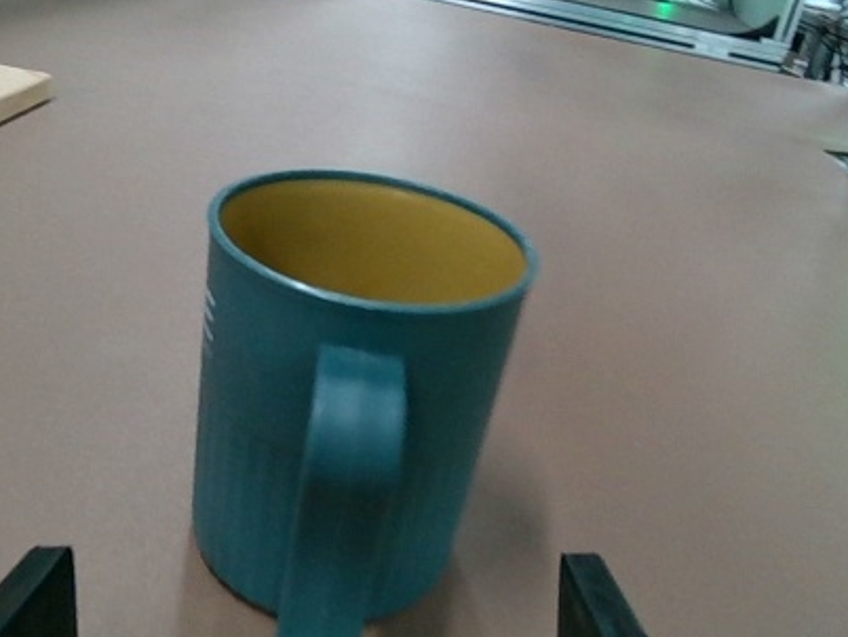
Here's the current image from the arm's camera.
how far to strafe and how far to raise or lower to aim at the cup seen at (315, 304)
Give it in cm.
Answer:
left 0.1 centimetres, up 5.2 centimetres
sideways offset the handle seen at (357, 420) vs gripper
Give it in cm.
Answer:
right 0.8 centimetres
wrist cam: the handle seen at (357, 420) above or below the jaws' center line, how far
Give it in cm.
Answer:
up 3.3 centimetres
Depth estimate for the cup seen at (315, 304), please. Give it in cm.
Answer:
~16.5 centimetres
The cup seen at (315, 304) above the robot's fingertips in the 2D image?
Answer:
yes
